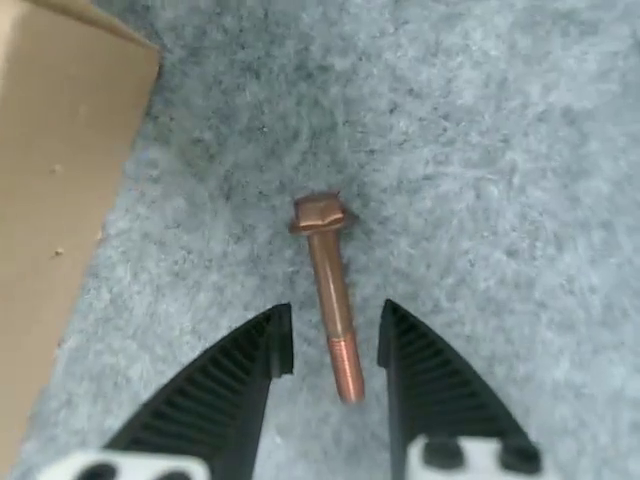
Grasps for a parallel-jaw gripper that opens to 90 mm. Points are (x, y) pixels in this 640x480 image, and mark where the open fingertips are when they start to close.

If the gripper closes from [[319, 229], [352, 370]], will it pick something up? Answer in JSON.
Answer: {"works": false, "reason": "too_narrow"}

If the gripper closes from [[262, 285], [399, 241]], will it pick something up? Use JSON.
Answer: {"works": true}

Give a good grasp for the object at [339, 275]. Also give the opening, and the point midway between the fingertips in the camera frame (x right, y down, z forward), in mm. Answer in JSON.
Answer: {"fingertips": [[287, 304], [382, 295]], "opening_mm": 33, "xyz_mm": [6, 21, 157]}

